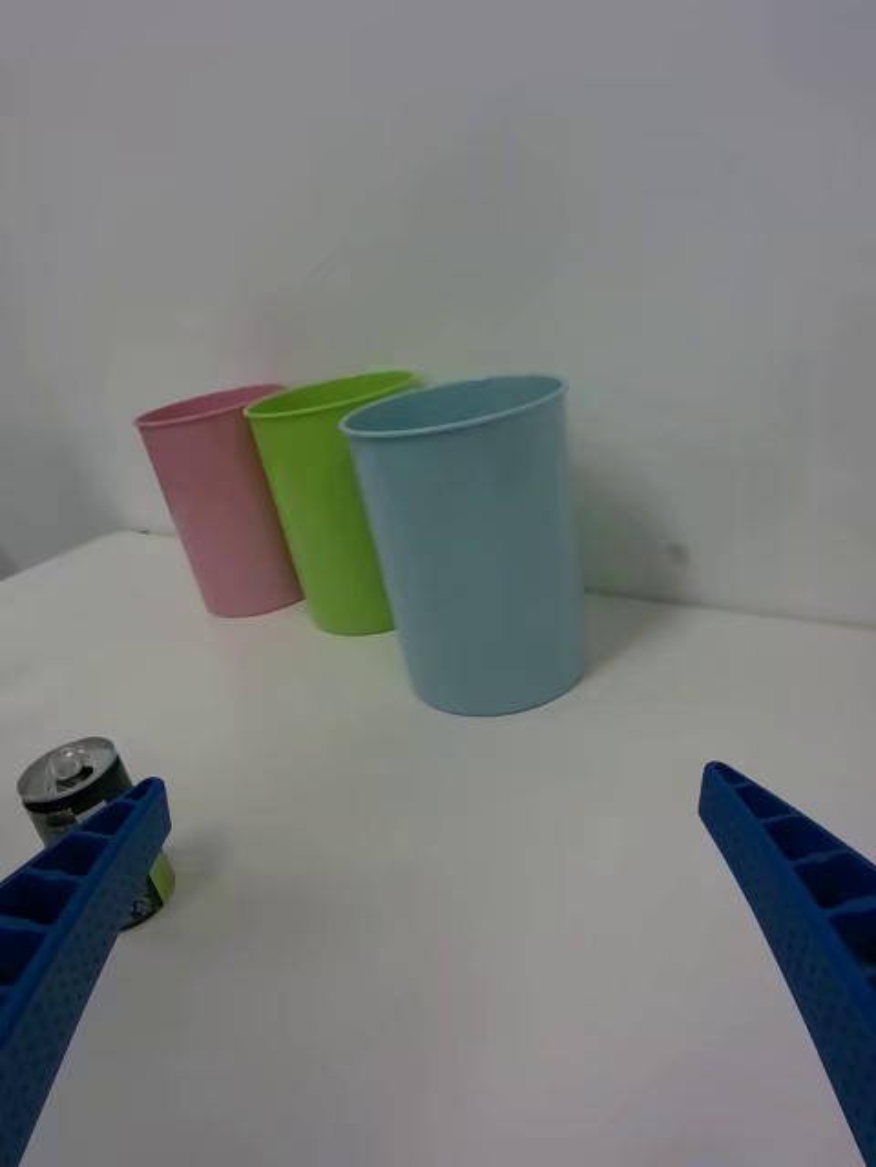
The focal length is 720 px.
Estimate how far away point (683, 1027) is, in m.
0.305
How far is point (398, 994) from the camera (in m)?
0.343
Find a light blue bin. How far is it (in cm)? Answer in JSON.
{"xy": [469, 542], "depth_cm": 47.6}
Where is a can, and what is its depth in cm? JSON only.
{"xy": [73, 779], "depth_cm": 38.4}
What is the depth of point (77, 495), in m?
1.254
